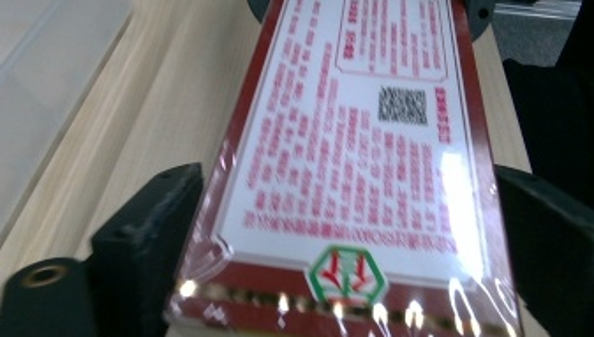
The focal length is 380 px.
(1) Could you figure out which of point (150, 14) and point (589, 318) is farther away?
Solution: point (150, 14)
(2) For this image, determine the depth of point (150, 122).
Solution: 195 millimeters
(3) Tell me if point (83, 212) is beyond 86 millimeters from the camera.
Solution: yes
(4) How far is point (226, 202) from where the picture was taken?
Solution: 75 millimeters
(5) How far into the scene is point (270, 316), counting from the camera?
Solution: 64 millimeters
